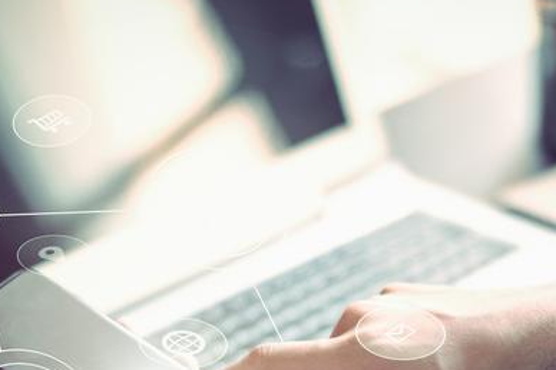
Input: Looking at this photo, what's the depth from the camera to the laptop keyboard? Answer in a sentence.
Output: The laptop keyboard has a depth from the camera of 745 mm.
